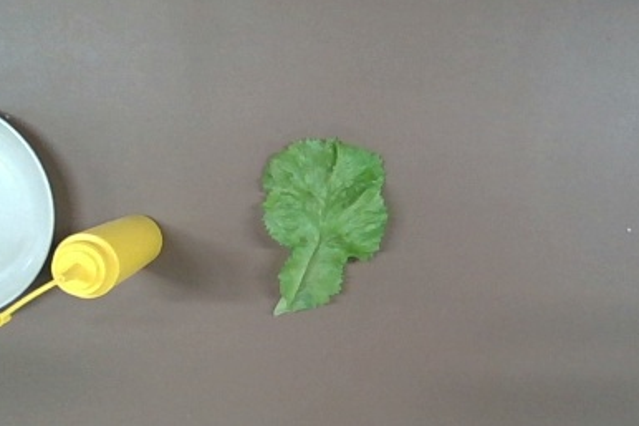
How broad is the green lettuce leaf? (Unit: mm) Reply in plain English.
The green lettuce leaf is approximately 105 millimeters in width.
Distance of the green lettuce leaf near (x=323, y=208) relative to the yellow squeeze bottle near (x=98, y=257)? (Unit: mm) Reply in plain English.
Measured in 3D, the distance from the yellow squeeze bottle near (x=98, y=257) to the green lettuce leaf near (x=323, y=208) is 203 millimeters.
